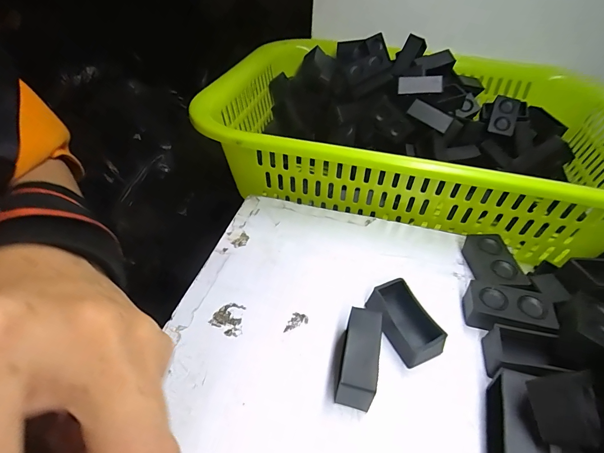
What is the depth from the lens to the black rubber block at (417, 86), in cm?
32.1
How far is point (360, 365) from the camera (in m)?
0.16
